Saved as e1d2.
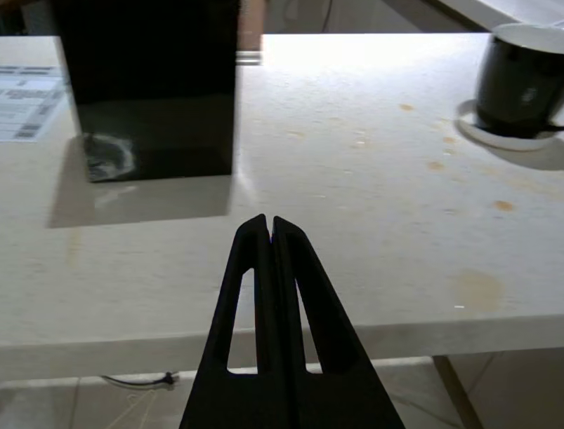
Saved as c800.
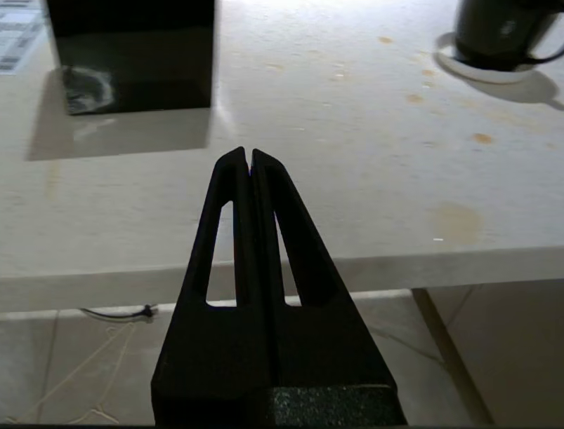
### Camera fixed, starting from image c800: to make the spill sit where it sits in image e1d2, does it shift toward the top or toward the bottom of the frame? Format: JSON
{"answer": "toward the bottom"}

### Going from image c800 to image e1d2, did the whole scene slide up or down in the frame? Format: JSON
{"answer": "down"}

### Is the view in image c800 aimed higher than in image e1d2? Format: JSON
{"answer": "no"}

